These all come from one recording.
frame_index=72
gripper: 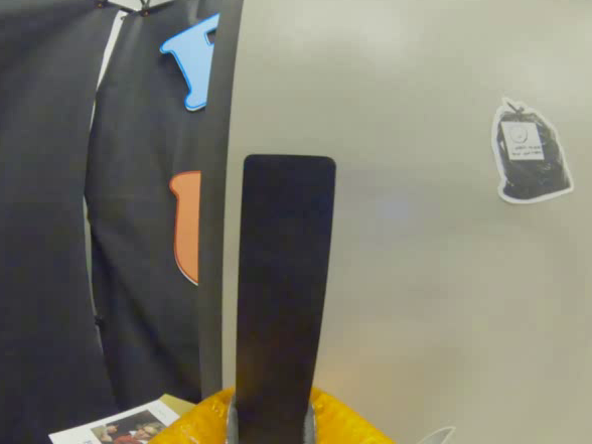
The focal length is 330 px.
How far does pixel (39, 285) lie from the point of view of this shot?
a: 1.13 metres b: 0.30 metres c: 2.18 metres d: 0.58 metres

d

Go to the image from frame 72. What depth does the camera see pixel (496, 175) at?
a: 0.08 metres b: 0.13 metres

b

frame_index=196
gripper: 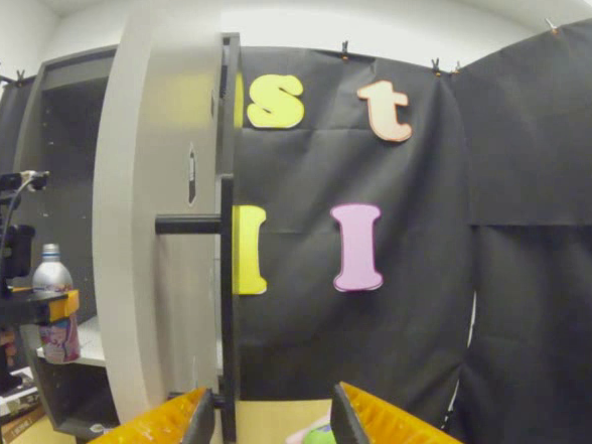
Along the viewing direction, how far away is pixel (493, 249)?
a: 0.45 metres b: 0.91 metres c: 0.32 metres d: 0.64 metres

b

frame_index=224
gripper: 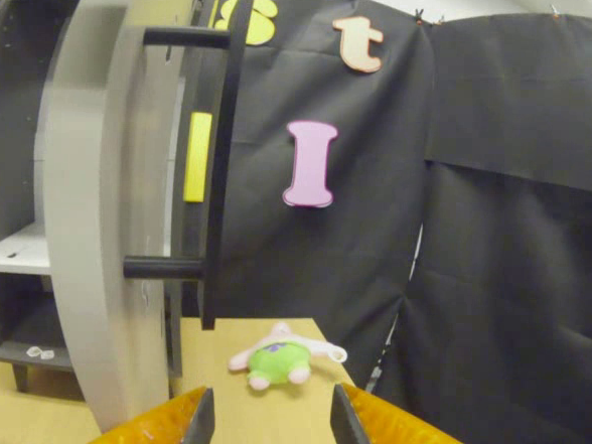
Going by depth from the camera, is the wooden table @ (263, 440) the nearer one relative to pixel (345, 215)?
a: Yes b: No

a

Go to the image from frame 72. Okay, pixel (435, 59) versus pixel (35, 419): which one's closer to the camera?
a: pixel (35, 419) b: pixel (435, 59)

b

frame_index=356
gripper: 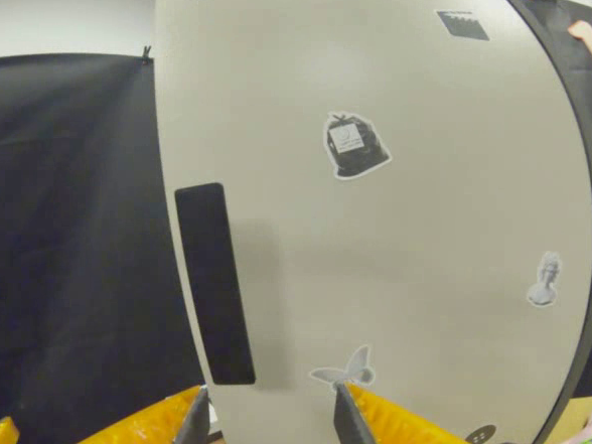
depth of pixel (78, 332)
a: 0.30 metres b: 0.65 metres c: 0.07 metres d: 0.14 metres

b

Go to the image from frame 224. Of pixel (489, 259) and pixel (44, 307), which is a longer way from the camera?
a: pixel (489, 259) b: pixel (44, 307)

a

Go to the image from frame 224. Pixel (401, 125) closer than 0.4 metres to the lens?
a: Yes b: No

b

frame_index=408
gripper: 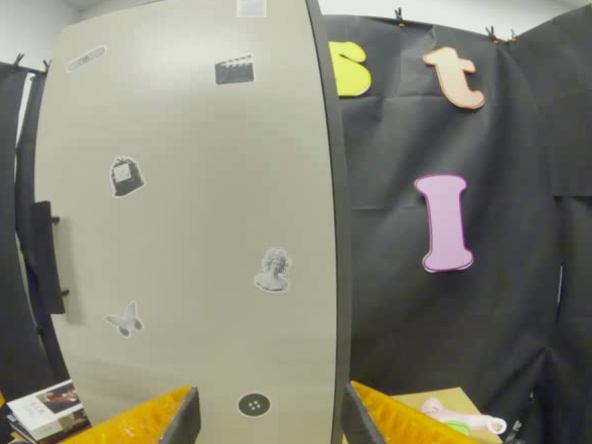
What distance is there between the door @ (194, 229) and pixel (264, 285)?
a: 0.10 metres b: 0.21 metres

a

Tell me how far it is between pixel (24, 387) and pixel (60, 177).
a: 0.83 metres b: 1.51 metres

a

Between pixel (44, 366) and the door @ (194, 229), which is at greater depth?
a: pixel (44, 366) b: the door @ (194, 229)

a

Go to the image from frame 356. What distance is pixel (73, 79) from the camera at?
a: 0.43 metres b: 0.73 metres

b

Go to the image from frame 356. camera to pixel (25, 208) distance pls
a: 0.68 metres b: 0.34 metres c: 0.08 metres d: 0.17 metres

a

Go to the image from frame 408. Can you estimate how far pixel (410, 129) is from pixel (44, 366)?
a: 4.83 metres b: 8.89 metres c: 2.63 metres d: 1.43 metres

d

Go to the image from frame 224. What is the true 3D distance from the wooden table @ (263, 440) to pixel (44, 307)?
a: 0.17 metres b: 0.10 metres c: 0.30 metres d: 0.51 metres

d

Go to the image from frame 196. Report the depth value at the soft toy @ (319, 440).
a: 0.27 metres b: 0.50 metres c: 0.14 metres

b

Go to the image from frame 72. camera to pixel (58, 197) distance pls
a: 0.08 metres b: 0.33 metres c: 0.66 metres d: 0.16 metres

c

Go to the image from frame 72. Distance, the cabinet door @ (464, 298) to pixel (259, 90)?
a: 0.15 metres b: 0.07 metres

a

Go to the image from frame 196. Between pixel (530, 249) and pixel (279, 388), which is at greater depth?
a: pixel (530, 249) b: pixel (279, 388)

b

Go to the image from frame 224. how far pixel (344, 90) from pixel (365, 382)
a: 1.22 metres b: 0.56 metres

a

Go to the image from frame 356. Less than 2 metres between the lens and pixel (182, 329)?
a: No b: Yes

b

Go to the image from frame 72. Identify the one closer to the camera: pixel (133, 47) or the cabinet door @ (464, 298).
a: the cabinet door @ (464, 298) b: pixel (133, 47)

a

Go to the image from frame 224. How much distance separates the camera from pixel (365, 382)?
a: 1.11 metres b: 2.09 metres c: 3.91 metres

a

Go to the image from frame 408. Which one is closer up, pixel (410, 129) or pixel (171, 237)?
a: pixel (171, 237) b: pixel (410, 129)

a

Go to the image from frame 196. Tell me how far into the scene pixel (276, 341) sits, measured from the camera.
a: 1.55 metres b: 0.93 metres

b

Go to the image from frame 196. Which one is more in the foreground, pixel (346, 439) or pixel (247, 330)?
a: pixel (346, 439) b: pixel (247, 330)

a

